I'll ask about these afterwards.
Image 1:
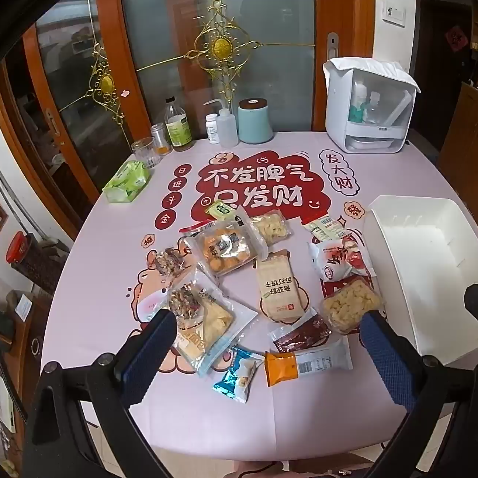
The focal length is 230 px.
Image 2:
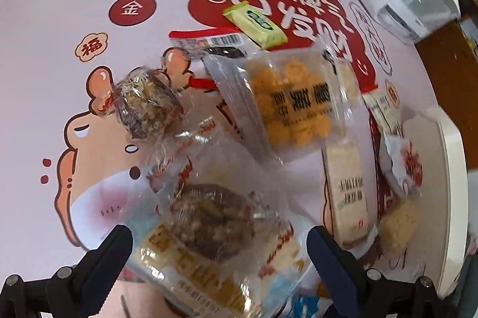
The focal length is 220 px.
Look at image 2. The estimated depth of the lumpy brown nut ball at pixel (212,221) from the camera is 5.7 inches.
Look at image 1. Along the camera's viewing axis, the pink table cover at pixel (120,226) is 19.6 inches out.
